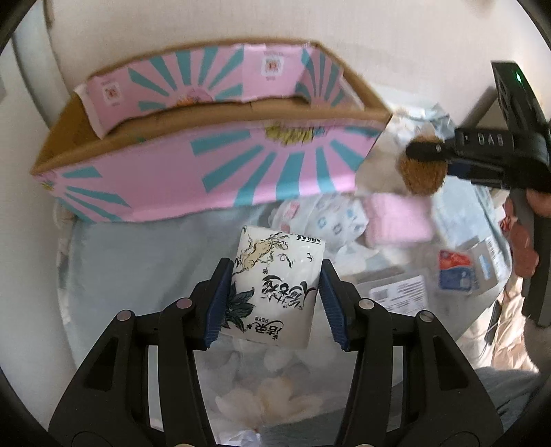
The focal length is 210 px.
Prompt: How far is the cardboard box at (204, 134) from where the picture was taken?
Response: Its depth is about 13.9 centimetres.

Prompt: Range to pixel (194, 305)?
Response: Depth: 7.3 centimetres.

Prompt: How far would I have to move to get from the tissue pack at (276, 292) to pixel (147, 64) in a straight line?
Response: Around 30.3 centimetres.

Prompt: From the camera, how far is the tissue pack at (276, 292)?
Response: I'd say 10.4 centimetres.

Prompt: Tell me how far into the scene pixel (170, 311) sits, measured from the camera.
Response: It's about 6.8 centimetres away.

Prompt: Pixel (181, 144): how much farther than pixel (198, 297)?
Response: Depth difference is 5.9 centimetres.

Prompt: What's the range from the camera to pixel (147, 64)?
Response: The camera is 17.9 centimetres from pixel (147, 64).

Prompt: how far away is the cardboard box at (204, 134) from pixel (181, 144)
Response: That's roughly 1.9 centimetres.

